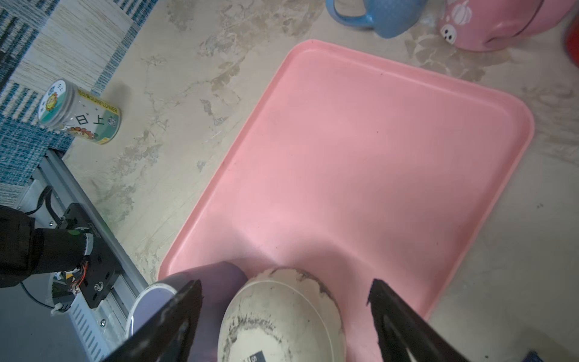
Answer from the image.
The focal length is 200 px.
- finger-to-pink tray seen at (356, 185) gap: 0.155 m
- the blue mug seen at (390, 17) side relative to gripper (left/right): right
- tool tip to the blue mug seen at (390, 17) along axis: 0.207 m
